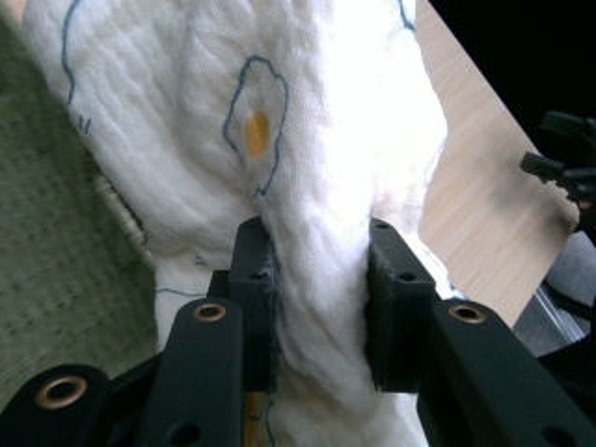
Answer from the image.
The spot at x=550, y=285 sits 1.57 m from the camera.
Of the spot at x=434, y=418 and the spot at x=8, y=231, the one sitting further away is the spot at x=8, y=231.
The depth of the cloth at x=293, y=140 is 0.09 m.
Between the cloth at x=293, y=140 and the spot at x=434, y=418, the distance is 0.06 m.
The spot at x=30, y=99 lies at roughly 0.28 m from the camera.
The spot at x=40, y=103 appears at a camera distance of 0.28 m.
The camera depth at the spot at x=451, y=114 is 0.53 m.
Seen from the camera, the spot at x=446, y=149 lies at a depth of 0.50 m.
